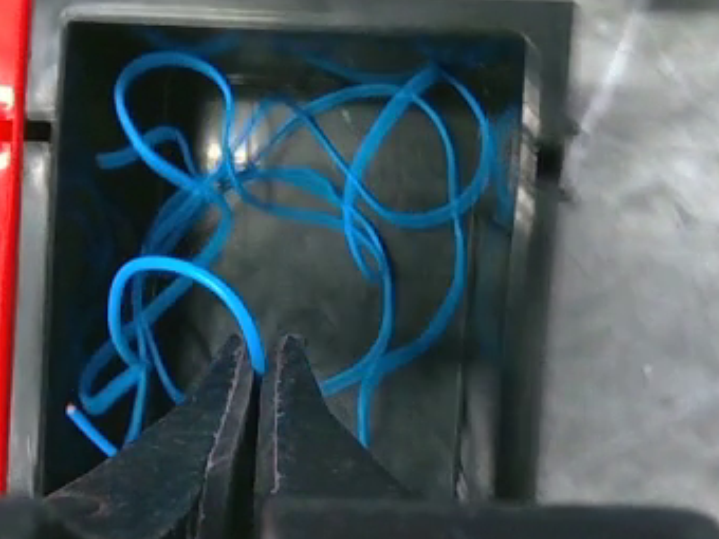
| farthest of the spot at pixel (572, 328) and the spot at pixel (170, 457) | spot at pixel (572, 328) |
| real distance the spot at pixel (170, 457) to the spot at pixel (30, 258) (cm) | 11.2 |
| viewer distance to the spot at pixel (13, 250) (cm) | 18.3 |
